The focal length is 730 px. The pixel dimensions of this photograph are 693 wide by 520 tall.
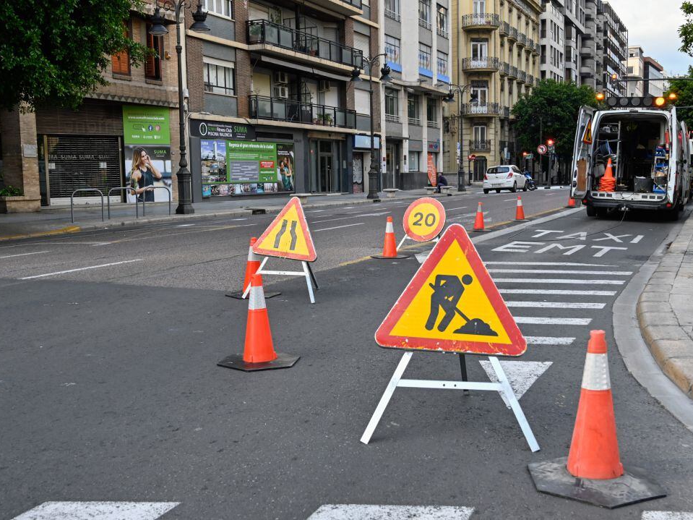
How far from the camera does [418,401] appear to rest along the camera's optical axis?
4796 millimetres

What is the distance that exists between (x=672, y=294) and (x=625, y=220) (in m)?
12.6

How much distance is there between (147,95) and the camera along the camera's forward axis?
97.4ft

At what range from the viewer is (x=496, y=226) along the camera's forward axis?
714 inches

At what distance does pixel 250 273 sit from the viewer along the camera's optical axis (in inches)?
301

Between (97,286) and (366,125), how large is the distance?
127ft

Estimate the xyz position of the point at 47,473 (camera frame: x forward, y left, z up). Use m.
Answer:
(3.64, 1.49, -1.06)

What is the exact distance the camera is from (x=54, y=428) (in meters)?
4.28

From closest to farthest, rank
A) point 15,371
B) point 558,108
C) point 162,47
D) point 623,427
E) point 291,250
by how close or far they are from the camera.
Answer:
1. point 623,427
2. point 15,371
3. point 291,250
4. point 162,47
5. point 558,108

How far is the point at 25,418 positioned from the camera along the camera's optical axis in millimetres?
4447

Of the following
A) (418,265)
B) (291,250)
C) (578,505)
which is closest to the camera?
(578,505)

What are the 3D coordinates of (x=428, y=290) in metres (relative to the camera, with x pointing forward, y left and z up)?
(4.17, -0.46, -0.17)

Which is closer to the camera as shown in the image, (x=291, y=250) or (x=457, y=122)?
(x=291, y=250)

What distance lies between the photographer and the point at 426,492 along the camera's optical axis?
134 inches

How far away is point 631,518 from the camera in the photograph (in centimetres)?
315

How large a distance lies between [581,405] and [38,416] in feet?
10.4

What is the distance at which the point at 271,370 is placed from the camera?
217 inches

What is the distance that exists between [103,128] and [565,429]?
27386 mm

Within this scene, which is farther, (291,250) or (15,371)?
(291,250)

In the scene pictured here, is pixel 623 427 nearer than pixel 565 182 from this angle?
Yes

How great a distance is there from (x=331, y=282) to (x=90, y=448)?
592 cm

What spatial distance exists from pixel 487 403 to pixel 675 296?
13.3ft

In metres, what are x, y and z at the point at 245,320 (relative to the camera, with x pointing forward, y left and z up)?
(7.24, 1.00, -0.60)
